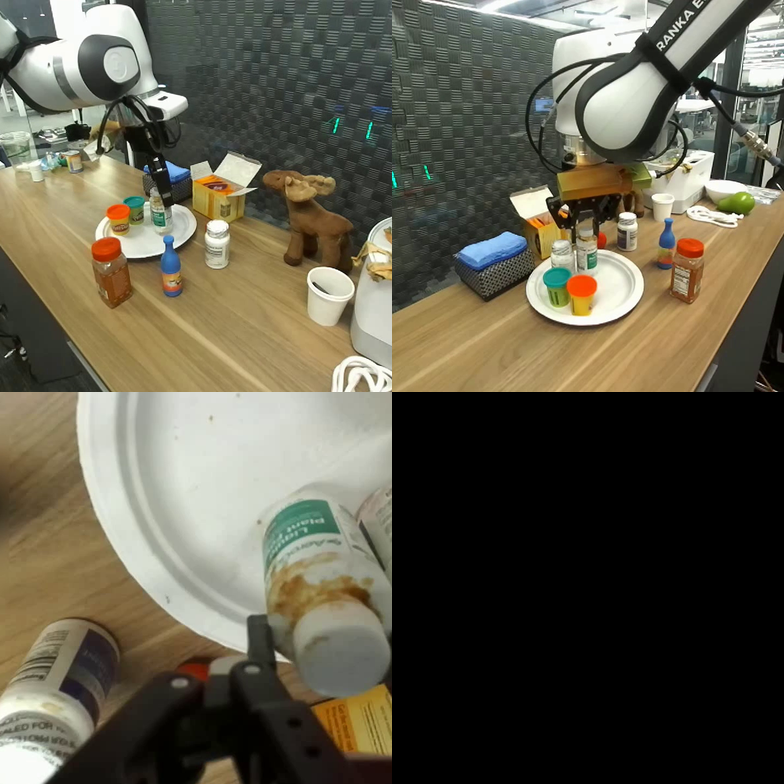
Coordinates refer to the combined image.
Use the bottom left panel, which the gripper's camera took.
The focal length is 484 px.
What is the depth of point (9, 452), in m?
0.220
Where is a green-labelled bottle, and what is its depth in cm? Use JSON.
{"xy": [320, 558], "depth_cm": 15.8}
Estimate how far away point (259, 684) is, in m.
0.119
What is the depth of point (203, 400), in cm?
20.3
